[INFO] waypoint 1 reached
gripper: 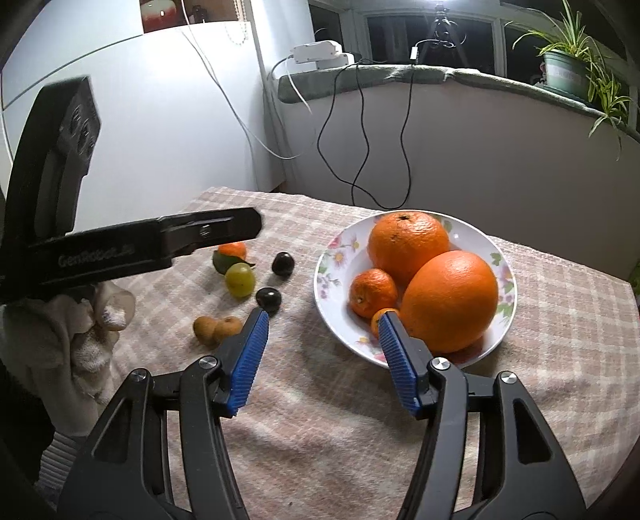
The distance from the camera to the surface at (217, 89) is forty-five centimetres.
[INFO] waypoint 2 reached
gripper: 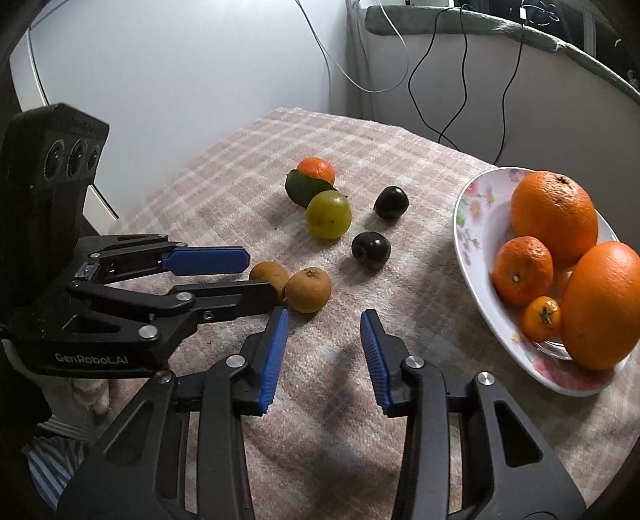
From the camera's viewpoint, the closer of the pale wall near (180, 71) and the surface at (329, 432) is the surface at (329, 432).
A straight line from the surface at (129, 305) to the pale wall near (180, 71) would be thirty-eight centimetres long.
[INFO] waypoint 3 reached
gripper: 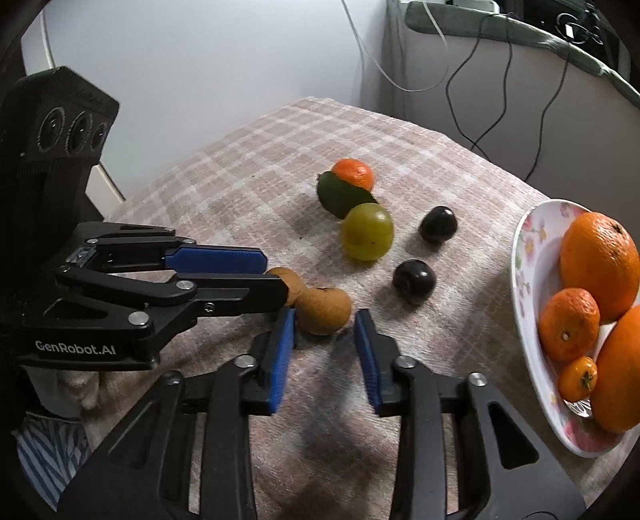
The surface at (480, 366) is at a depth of ten centimetres.
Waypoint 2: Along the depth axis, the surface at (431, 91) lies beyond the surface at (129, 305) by thirty-three centimetres.
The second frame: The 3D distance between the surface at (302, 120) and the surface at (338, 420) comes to thirty-seven centimetres.
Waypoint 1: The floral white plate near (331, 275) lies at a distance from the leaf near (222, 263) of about thirteen centimetres.
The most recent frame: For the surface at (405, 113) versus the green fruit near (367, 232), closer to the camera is the green fruit near (367, 232).
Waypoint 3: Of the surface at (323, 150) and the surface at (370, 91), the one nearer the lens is the surface at (323, 150).
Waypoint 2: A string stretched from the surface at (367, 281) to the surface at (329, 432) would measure ten centimetres.
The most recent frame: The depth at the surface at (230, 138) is thirty centimetres.
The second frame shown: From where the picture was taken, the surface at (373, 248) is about fifteen centimetres away.
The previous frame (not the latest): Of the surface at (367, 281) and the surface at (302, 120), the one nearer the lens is the surface at (367, 281).
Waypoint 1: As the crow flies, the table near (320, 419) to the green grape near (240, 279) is fifteen centimetres.
